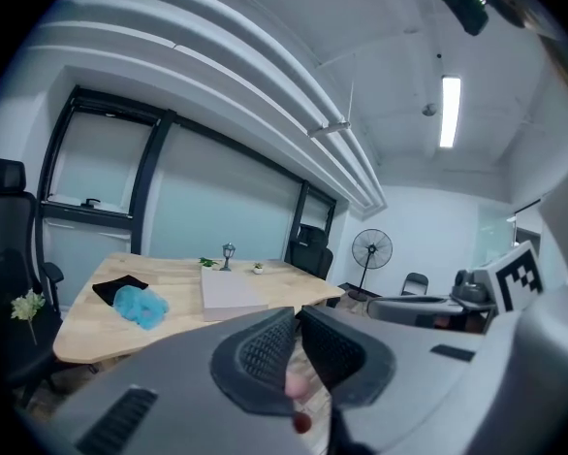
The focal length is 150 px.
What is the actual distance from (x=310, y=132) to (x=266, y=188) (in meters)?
0.764

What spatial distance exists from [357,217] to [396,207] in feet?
2.860

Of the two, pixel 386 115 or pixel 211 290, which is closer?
pixel 211 290

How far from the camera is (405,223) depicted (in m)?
2.265

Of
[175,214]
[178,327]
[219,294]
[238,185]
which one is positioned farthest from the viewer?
[238,185]

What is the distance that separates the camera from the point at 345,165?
63.28 inches

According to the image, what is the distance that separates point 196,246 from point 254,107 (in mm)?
1312

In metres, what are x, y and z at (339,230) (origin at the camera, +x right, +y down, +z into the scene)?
(0.937, 0.047, 2.350)

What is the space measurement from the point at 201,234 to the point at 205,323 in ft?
3.385

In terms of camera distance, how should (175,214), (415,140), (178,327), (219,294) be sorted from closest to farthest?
1. (178,327)
2. (219,294)
3. (175,214)
4. (415,140)

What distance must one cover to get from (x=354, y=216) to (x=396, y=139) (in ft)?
5.862

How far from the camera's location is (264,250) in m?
1.752

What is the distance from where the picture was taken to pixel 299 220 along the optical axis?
6.281 feet

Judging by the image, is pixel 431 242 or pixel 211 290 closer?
pixel 211 290

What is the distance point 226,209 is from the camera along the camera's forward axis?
1387mm

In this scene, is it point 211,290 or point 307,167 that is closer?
point 211,290

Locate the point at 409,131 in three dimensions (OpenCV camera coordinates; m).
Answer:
(2.163, -1.727, 1.779)

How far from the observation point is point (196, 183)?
117.1 cm

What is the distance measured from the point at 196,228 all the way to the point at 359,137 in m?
2.663

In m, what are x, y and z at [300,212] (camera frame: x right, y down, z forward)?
(0.224, -0.194, 1.919)

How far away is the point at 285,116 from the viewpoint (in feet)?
3.584

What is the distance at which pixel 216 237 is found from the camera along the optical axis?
1361 millimetres

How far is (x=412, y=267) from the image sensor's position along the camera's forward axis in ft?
6.679
